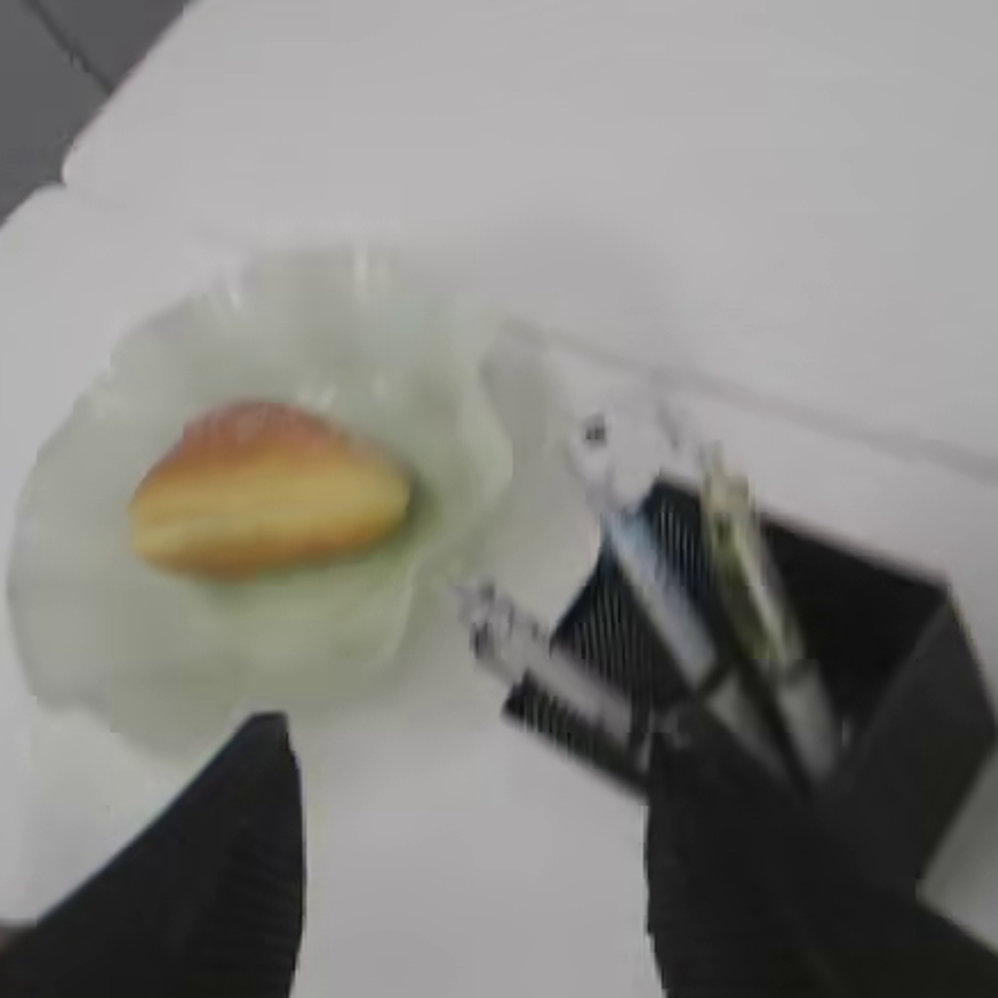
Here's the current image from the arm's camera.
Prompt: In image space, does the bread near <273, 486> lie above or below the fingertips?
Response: Above.

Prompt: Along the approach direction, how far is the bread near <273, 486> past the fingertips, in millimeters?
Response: 266 millimeters.

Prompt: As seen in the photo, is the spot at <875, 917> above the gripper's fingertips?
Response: No.

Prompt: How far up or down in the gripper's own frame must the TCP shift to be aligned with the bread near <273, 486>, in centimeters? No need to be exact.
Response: Down by 8 centimeters.

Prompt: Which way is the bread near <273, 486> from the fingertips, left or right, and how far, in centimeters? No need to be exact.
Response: Left by 6 centimeters.

